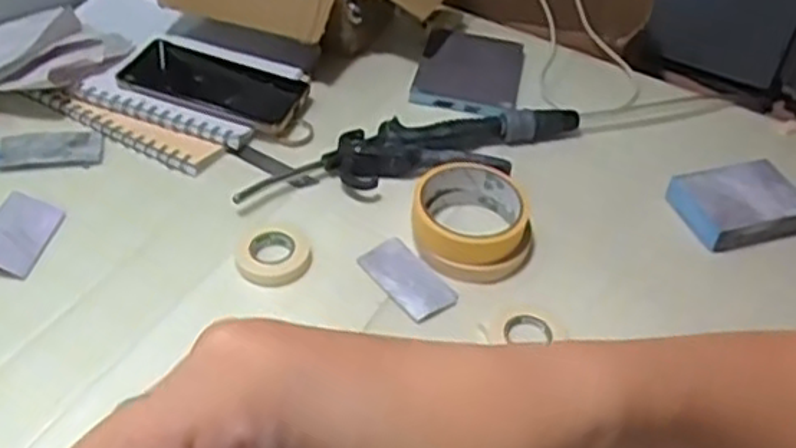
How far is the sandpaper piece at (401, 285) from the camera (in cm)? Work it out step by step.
Edges: (373, 247), (440, 312)
True size ≈ 6.9 cm
Size in the image = √((440 − 373)² + (312 − 247)²) = 93 px
Focal length ≈ 830 px
Depth = focal length × true size ÷ size in the image = 830 × 6.9 ÷ 93 = 61.6 cm
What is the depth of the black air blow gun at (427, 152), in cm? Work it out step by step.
Edges: (234, 200), (579, 118)
True size ≈ 30.3 cm
Size in the image = √((579 − 234)² + (200 − 118)²) = 355 px
Depth = focal length × true size ÷ size in the image = 830 × 30.3 ÷ 355 = 70.8 cm
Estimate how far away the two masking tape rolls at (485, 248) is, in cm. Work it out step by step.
Edges: (411, 222), (530, 222)
True size ≈ 9.1 cm
Size in the image = 530 − 411 = 119 px
Depth = focal length × true size ÷ size in the image = 830 × 9.1 ÷ 119 = 63.5 cm
